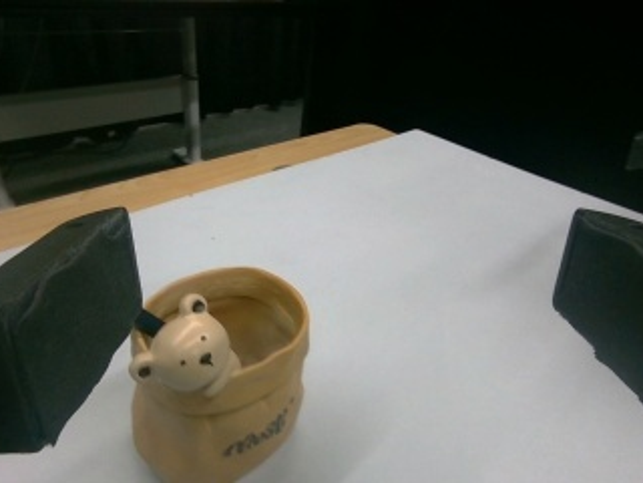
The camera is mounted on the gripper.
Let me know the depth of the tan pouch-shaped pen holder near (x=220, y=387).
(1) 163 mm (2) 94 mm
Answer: 1
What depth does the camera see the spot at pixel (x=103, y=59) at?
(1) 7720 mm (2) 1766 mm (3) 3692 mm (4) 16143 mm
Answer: 2
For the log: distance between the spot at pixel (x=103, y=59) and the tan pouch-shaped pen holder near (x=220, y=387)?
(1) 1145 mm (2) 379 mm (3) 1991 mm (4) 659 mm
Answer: 3
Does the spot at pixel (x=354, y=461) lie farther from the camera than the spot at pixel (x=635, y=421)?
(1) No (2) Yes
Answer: 1
